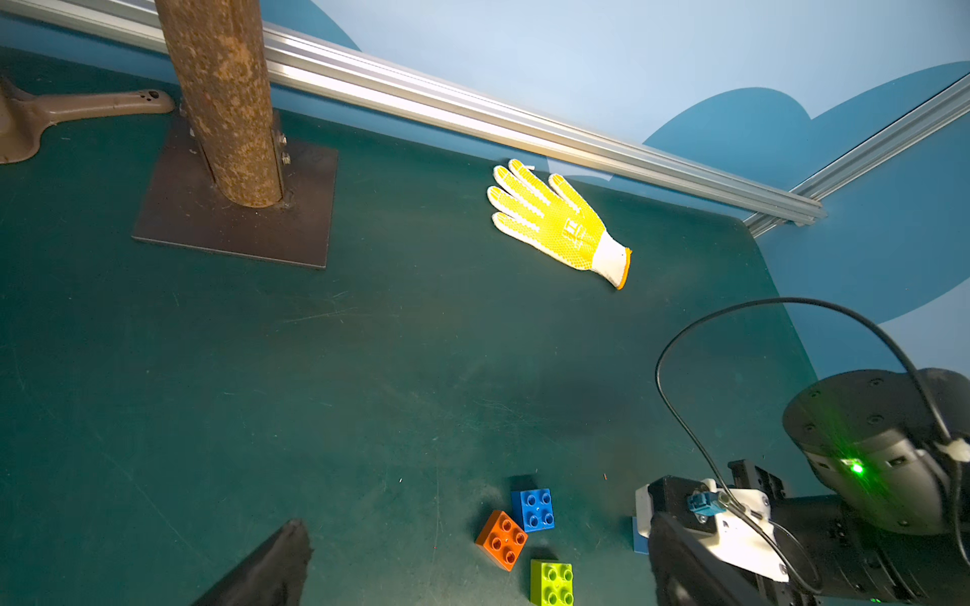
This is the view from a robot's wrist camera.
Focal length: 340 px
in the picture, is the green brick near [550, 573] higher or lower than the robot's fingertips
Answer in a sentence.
The green brick near [550, 573] is lower in the picture.
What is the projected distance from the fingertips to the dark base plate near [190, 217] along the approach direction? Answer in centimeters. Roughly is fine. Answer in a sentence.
Looking down the gripper's axis, the fingertips are behind the dark base plate near [190, 217] by 24 cm.
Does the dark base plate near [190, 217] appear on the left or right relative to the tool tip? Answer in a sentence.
Relative to the gripper, the dark base plate near [190, 217] is on the left.
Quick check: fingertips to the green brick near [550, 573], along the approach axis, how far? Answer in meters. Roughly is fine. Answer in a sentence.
Along where the gripper points, the separation between its tips and the green brick near [550, 573] is 0.10 m.
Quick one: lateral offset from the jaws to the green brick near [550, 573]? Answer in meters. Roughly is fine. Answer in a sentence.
The TCP must translate sideways to align with the green brick near [550, 573], by 0.06 m to the right.
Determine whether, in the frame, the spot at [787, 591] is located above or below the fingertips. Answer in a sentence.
The spot at [787, 591] appears below the fingertips in the frame.
